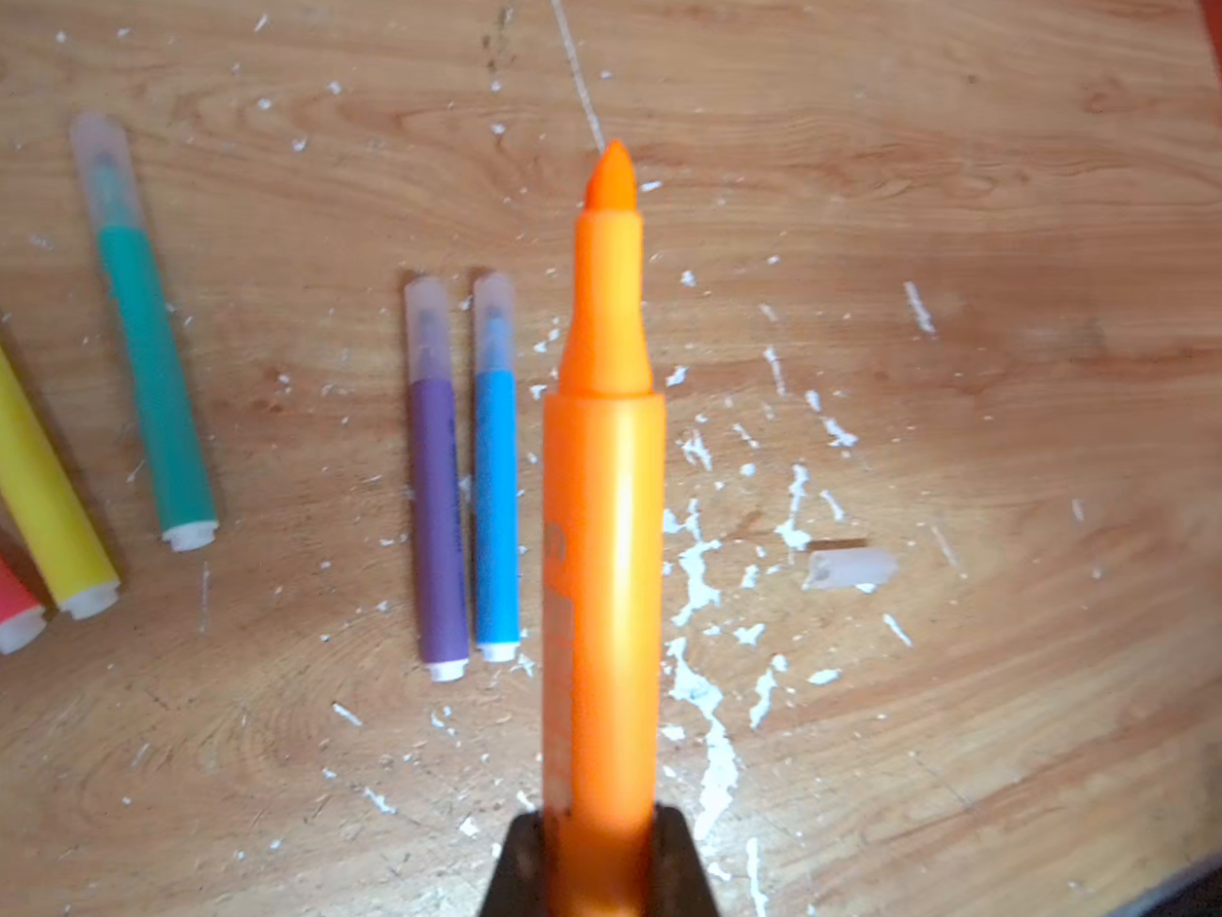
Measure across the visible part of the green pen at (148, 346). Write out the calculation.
True span ≈ 13.8 cm
Endpoints: (95, 113), (194, 548)
Apparent span = √((194 - 95)² + (548 - 113)²) = 446 px
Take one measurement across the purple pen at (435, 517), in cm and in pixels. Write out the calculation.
True span ≈ 13.5 cm
Endpoints: (421, 278), (446, 681)
Apparent span = √((446 - 421)² + (681 - 278)²) = 404 px
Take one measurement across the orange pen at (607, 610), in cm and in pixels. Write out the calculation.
True span ≈ 1.4 cm
Endpoints: (544, 610), (661, 610)
Apparent span = 661 - 544 = 117 px
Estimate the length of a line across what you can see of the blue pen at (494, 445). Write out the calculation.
True span ≈ 13.6 cm
Endpoints: (493, 274), (497, 661)
Apparent span = √((497 - 493)² + (661 - 274)²) = 387 px
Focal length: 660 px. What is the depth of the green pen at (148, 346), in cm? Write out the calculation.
Distance = focal length · true span / apparent span = 660 · 13.8 / 446 = 20.4 cm
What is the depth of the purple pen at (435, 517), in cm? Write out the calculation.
Distance = focal length · true span / apparent span = 660 · 13.5 / 404 = 22.1 cm
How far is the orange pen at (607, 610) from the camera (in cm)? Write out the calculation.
Distance = focal length · true span / apparent span = 660 · 1.4 / 117 = 7.9 cm
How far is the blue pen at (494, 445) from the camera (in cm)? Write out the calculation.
Distance = focal length · true span / apparent span = 660 · 13.6 / 387 = 23.2 cm
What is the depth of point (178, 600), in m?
0.207
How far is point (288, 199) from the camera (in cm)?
24.2
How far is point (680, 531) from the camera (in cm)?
27.5
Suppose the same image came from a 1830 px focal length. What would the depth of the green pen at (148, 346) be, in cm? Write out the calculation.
Distance = focal length · true span / apparent span = 1830 · 13.8 / 446 = 56.6 cm
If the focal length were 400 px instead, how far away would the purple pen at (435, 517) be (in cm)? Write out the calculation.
Distance = focal length · true span / apparent span = 400 · 13.5 / 404 = 13.4 cm
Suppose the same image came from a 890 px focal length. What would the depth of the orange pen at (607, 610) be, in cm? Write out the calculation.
Distance = focal length · true span / apparent span = 890 · 1.4 / 117 = 10.6 cm
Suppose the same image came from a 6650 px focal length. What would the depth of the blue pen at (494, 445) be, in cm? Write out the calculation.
Distance = focal length · true span / apparent span = 6650 · 13.6 / 387 = 233.7 cm
